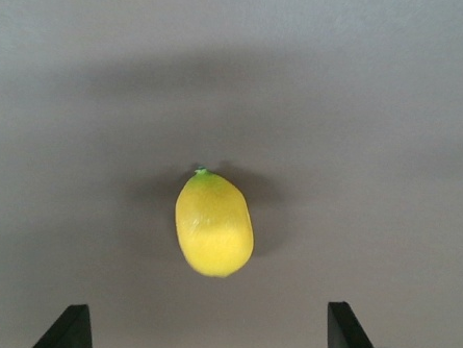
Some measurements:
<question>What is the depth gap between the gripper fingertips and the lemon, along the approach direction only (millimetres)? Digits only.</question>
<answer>154</answer>
